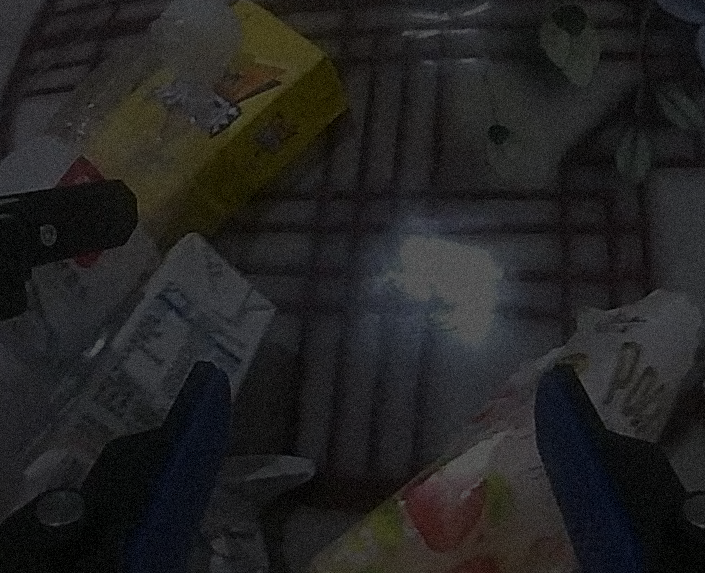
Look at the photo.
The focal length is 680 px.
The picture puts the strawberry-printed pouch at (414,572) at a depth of 14 cm.
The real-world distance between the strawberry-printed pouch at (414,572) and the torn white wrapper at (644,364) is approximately 7 cm.
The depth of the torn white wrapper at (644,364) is 15 cm.
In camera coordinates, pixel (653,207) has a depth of 23 cm.
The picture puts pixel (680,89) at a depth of 24 cm.
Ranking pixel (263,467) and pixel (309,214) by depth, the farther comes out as pixel (309,214).
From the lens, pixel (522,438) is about 14 cm away.
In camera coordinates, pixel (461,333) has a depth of 23 cm.
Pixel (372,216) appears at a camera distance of 25 cm.
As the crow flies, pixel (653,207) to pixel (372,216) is 10 cm.
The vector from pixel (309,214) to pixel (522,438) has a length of 14 cm.
